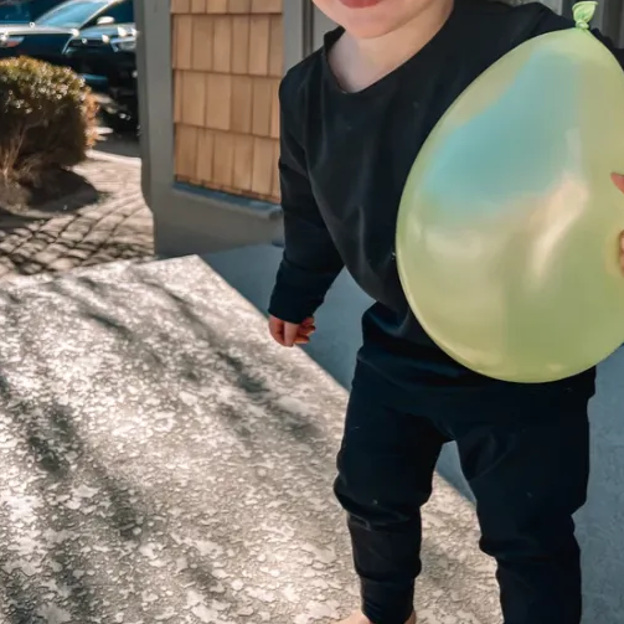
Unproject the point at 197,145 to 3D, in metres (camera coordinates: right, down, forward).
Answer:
(-0.57, -0.83, 4.44)

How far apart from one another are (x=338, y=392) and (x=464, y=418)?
1179 mm

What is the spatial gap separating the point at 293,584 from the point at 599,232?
3.07 feet

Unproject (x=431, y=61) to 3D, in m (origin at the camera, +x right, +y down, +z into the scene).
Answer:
(0.15, -0.31, 1.07)

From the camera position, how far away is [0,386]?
233 centimetres

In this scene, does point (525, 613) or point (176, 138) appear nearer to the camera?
point (525, 613)

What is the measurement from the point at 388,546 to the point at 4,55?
26.1 ft

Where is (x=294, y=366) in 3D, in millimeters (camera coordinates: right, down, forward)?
(-47, 149, 2440)

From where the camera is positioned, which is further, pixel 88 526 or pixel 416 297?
pixel 88 526

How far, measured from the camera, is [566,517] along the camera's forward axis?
112cm

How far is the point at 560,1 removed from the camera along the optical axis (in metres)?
2.73

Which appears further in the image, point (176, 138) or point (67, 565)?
point (176, 138)

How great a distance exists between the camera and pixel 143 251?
5294 mm

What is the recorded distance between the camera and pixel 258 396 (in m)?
2.27

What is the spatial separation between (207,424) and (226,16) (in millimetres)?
2515

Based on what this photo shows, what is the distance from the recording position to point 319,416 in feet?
7.06

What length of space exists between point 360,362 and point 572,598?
1.39 feet

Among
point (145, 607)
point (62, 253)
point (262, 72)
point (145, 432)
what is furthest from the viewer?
point (62, 253)

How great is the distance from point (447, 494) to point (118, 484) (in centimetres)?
68

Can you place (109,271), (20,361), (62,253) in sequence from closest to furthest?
(20,361) < (109,271) < (62,253)

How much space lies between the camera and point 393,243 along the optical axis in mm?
1094

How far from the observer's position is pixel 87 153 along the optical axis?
7114 millimetres

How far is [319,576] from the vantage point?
5.13 feet
